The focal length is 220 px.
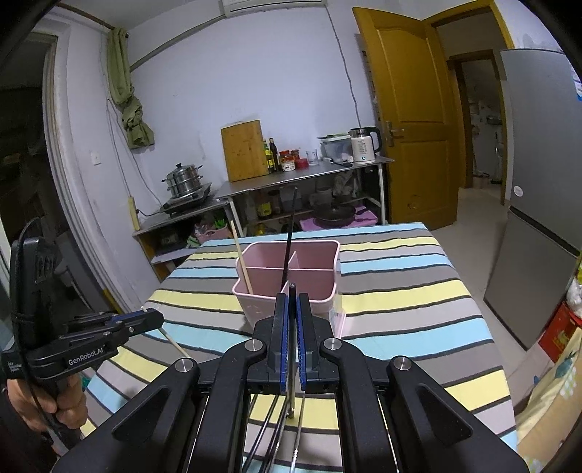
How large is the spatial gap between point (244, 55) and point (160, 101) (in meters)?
0.764

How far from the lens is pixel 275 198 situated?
5.525 feet

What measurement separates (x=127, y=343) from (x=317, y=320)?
1.677ft

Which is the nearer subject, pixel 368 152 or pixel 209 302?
pixel 209 302

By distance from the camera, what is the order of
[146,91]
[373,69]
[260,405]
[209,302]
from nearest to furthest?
[260,405] < [209,302] < [373,69] < [146,91]

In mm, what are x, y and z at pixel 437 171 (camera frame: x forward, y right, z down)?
(1507, 1234, -604)

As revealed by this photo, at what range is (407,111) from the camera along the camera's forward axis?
4.137ft

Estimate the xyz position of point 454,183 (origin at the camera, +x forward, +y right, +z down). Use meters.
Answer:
(1.581, 1.495, -0.548)

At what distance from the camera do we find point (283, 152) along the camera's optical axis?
1.620m

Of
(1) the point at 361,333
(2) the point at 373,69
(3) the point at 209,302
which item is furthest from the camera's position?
(2) the point at 373,69

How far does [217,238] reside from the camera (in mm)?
1396

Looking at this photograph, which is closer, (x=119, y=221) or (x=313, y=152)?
(x=119, y=221)

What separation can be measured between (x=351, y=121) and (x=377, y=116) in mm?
221

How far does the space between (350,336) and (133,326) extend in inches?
11.65

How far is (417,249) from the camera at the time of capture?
1.543 ft

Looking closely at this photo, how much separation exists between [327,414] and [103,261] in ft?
4.649

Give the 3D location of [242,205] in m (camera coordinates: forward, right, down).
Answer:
(1.610, -0.351, -0.289)

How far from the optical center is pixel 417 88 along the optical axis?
1175mm

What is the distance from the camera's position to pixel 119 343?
0.127 m

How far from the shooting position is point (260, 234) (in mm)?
1780

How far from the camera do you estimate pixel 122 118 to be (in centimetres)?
116.1

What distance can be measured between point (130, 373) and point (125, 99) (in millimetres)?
1802

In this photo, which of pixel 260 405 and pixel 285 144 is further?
pixel 285 144
